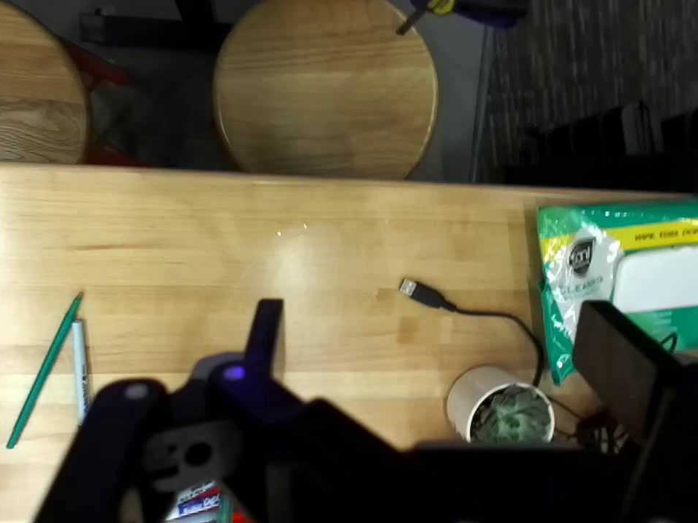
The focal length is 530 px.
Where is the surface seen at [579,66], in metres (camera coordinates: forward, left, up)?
(1.397, -0.594, 0.505)

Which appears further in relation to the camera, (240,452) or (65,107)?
(65,107)

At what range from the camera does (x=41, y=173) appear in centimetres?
43.1

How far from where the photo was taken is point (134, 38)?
1258 mm

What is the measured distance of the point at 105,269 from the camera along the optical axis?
0.447 meters

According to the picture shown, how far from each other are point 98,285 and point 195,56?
3.287 feet

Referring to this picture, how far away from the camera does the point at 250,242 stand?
0.466 meters

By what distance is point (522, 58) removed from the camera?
4.503ft

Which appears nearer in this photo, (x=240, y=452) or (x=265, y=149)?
(x=240, y=452)

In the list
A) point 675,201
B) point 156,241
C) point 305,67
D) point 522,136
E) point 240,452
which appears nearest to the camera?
point 240,452

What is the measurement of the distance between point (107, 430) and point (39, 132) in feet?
2.615

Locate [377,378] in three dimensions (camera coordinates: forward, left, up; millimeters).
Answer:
(502, -27, -111)

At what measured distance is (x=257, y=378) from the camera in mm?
113

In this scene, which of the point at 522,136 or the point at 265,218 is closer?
the point at 265,218

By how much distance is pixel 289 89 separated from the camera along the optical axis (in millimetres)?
738

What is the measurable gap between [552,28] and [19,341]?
4.568 ft

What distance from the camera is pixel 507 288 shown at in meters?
0.517

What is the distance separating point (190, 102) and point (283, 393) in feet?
4.320

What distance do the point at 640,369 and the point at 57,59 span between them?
83.9 cm

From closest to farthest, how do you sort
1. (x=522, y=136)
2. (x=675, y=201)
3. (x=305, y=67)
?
(x=675, y=201) < (x=305, y=67) < (x=522, y=136)

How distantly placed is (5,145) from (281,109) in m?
0.396

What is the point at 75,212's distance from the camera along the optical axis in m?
0.438

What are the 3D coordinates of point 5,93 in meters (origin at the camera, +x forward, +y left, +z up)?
(0.736, 0.482, 0.236)
